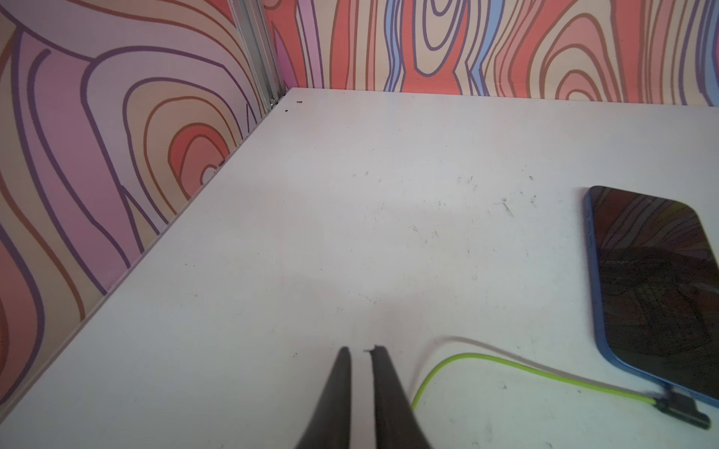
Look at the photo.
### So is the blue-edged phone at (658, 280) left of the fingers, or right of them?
Right.

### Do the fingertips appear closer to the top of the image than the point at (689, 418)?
Yes.

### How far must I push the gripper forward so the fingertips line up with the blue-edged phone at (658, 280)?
7.2 cm.

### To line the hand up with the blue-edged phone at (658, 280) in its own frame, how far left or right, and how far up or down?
20.2 cm to the right, then 2.2 cm down.

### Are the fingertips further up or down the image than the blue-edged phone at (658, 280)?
Down.

